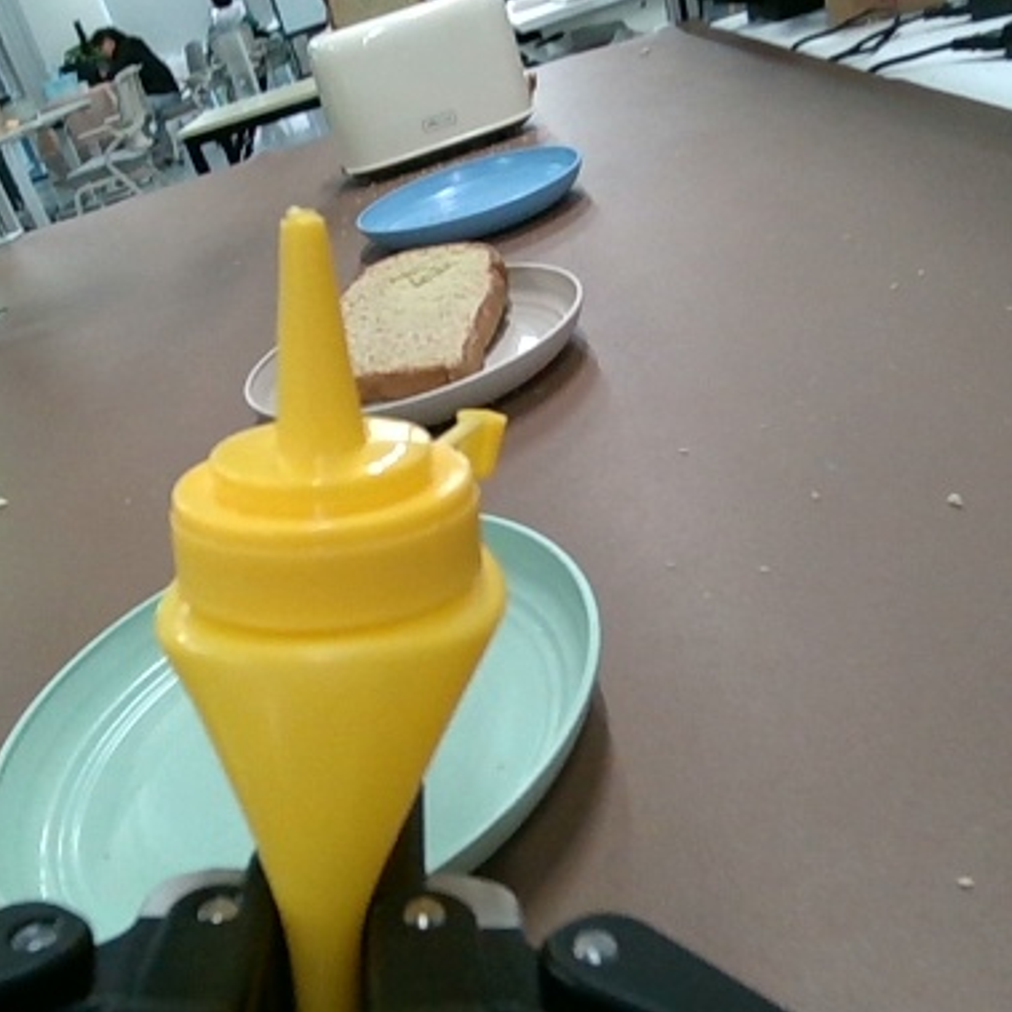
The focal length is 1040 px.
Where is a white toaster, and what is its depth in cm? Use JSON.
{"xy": [423, 81], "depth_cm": 112.3}
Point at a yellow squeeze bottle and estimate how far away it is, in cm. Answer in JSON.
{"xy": [332, 604], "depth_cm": 11.8}
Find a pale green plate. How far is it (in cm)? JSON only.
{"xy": [108, 802], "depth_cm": 32.7}
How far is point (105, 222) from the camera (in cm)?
152.7
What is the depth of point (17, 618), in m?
0.478
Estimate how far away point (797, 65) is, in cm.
106.6
